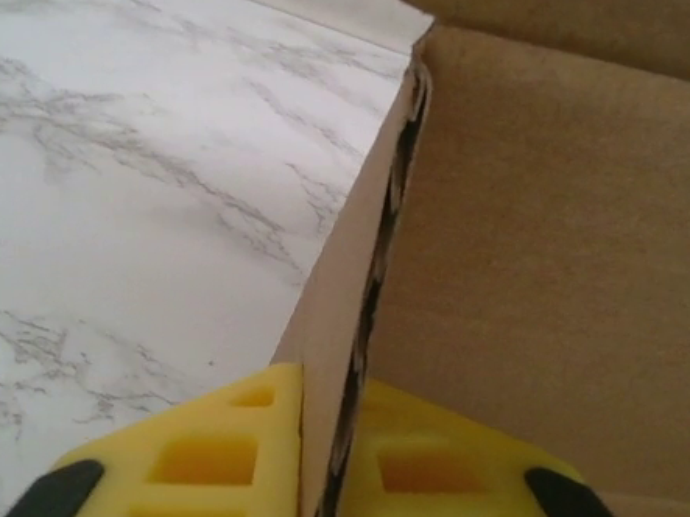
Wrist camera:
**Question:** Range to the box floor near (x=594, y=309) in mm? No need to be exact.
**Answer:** The box floor near (x=594, y=309) appears at a camera distance of 103 mm.

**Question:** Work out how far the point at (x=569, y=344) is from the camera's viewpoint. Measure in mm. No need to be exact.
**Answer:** Along the camera's viewing axis, the point at (x=569, y=344) is 109 mm out.

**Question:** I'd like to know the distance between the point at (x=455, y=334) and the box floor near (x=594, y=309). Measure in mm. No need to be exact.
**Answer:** The distance from the point at (x=455, y=334) to the box floor near (x=594, y=309) is 23 mm.

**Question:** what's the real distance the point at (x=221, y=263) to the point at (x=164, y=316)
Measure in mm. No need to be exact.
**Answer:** Measured point to point, the point at (x=221, y=263) and the point at (x=164, y=316) are 42 mm apart.

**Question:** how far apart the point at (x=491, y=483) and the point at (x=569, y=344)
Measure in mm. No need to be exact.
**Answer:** The distance of the point at (x=491, y=483) from the point at (x=569, y=344) is about 51 mm.

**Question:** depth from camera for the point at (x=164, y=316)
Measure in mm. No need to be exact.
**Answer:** The point at (x=164, y=316) sits 261 mm from the camera.

